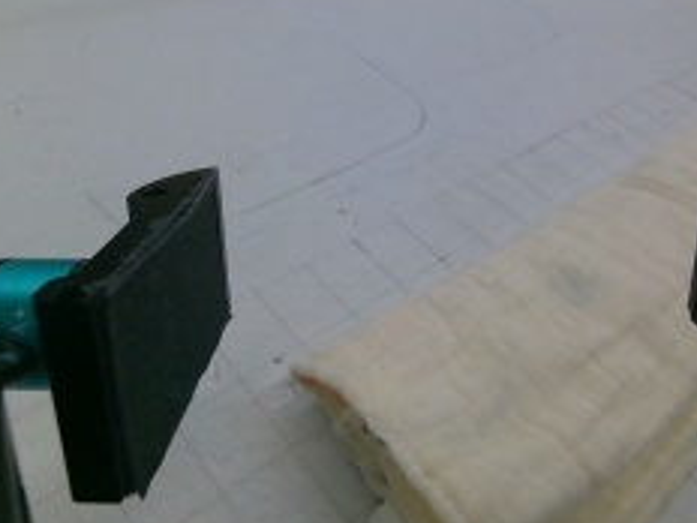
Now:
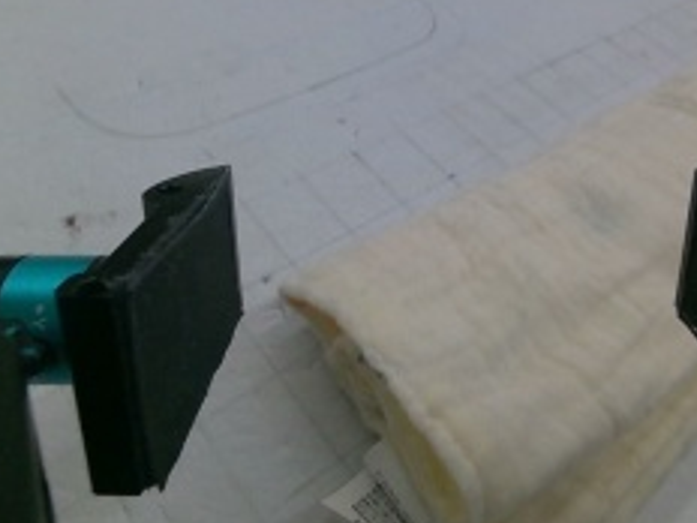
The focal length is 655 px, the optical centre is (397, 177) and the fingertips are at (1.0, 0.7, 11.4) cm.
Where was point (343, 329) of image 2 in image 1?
[349, 402]
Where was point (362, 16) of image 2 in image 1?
[358, 113]
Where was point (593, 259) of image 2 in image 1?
[569, 332]
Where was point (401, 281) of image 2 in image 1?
[398, 357]
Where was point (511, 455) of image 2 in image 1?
[498, 510]
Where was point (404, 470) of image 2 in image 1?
out of view
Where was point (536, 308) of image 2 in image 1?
[519, 377]
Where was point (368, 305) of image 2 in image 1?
[369, 379]
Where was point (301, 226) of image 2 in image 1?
[309, 310]
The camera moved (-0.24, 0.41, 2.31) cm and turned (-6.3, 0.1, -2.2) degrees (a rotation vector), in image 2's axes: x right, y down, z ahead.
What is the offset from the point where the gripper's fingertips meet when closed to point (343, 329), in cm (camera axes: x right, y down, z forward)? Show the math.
Same point in image 1: (349, 402)
Lens distortion: small
Corrected for the turn = (349, 402) rotated by (6.3, -0.1, 2.2) degrees = (342, 322)
Parallax in y = 322 − 329 = -7 px, too small to triangulate
Depth by eye ≈ 14.0 cm
Right of the camera = (x − centre x) × depth / focal length = (343 − 397) × 14.0 / 655 = -1.2 cm
Down from the camera = (y − centre y) × depth / focal length = (329 − 177) × 14.0 / 655 = 3.2 cm
From the fingertips = (right, down, depth) − fingertips = (-1.2, 3.2, 14.0) − (1.0, 0.7, 11.4) = (-2.2, 2.5, 2.6) cm
Is that point where the fingertips would close? no
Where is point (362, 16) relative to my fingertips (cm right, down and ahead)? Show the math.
Same point in image 1: (358, 113)
Lens distortion: small
Corrected for the turn = (358, 113) rotated by (6.3, -0.1, 2.2) degrees = (360, 38)
Parallax in y = 38 − 16 = 22 px
Pixels from centre = 38 − 177 = -139 px
Depth = (focal length × move down − pixels from centre × move ahead) / parallax = (655 × 0.41 − (-139) × 2.31) / 22 = (268.55 − (-321.09)) / 22 = 589.64 / 22 = 26.8 cm
Right of the camera = (x − centre x) × depth / focal length = (362 − 397) × 26.8 / 655 = -1.4 cm
Down from the camera = (y − centre y) × depth / focal length = (16 − 177) × 26.8 / 655 = -6.6 cm
From the fingertips = (right, down, depth) − fingertips = (-1.4, -6.6, 26.8) − (1.0, 0.7, 11.4) = (-2.4, -7.3, 15.4) cm
Is that point where the fingertips would close? no
